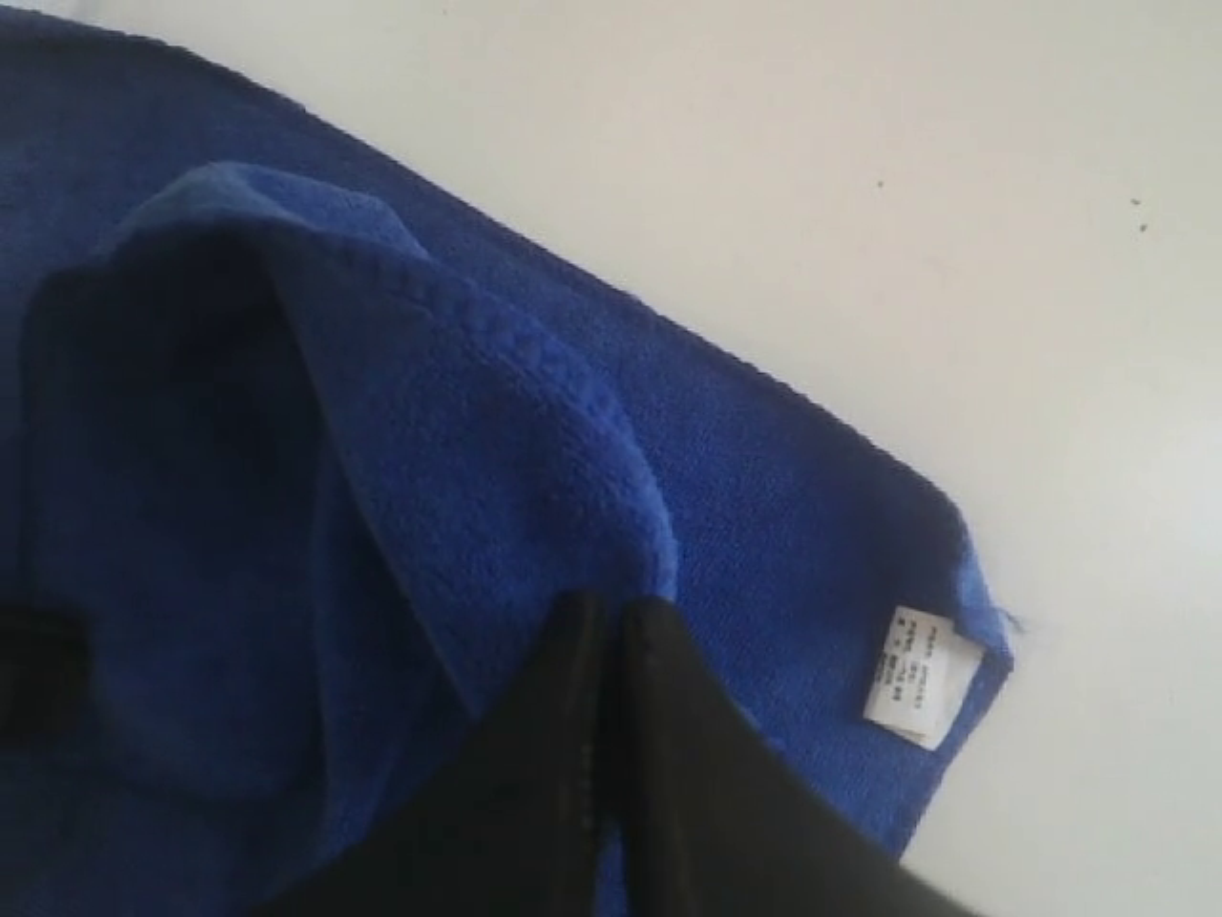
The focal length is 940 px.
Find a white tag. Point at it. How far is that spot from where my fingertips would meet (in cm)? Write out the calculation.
Where the fingertips would meet: pixel (604, 666), depth ~ 12.0 cm
White tag: pixel (927, 663), depth ~ 19.3 cm
Ahead = object depth - fingertip depth = 19.3 - 12.0 = 7.3 cm
Right of the fingertips ~ 6.6 cm
Down from the fingertips ~ 1.9 cm
Straight-line distance = sqrt(ahead**2 + right**2 + down**2) = sqrt(7.3**2 + 6.6**2 + 1.9**2) = 10.0 cm
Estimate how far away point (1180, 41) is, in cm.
23.8
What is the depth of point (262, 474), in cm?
19.4
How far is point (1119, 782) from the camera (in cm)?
20.1
